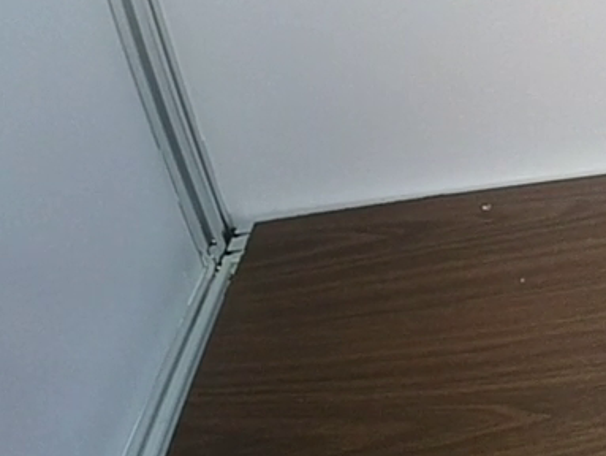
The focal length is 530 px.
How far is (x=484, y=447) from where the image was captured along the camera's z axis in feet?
0.739

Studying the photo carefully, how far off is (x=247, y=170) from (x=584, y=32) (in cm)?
32.2

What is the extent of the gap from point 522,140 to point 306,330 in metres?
0.254

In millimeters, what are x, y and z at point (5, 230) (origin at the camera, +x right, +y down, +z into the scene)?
(-159, 0, 256)

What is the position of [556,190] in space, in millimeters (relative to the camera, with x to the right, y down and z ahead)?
(207, -32, 402)

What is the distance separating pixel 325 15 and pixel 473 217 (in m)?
0.202

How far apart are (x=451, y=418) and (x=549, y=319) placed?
0.298 ft

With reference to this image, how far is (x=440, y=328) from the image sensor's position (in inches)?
11.99

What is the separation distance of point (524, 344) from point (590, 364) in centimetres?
4.0

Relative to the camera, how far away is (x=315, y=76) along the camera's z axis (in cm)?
43.7

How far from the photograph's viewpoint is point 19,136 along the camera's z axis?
10.90 inches

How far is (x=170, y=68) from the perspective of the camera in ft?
1.450

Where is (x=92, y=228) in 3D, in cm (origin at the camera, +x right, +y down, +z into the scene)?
(-13.9, 0.0, 33.5)

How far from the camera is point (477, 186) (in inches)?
17.50

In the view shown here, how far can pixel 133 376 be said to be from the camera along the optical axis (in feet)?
1.111

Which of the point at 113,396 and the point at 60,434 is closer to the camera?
the point at 60,434

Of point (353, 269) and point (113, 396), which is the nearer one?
point (113, 396)

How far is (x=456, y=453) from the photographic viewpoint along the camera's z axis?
22.7 cm

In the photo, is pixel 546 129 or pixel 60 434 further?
pixel 546 129

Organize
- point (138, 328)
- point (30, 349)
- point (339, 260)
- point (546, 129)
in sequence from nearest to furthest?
point (30, 349), point (138, 328), point (339, 260), point (546, 129)

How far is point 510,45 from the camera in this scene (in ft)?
1.291

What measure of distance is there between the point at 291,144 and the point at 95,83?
0.183 meters

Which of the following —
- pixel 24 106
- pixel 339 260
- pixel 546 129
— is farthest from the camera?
pixel 546 129
